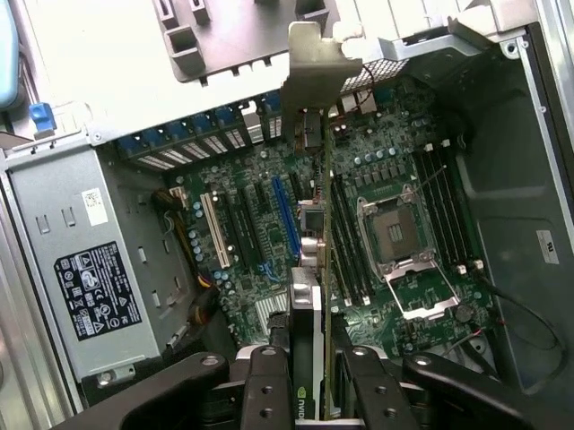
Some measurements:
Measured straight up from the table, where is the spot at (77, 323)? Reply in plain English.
The spot at (77, 323) is 5.8 inches above the table.
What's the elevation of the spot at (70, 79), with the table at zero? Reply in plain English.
Relative to the table, the height of the spot at (70, 79) is 0.0 inches.
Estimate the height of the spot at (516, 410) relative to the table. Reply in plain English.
The spot at (516, 410) is 13.1 inches above the table.
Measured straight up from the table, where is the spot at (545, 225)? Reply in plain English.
Measured up from the table, the spot at (545, 225) is at 4.5 inches.
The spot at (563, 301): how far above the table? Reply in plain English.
The spot at (563, 301) is 4.3 inches above the table.
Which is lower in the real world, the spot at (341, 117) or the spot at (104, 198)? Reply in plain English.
The one that's lower is the spot at (341, 117).
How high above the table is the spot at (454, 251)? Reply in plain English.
Relative to the table, the height of the spot at (454, 251) is 0.0 inches.
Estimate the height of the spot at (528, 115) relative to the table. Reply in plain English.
Measured up from the table, the spot at (528, 115) is at 5.7 inches.
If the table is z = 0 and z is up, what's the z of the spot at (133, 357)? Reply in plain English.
The spot at (133, 357) is 5.7 inches above the table.
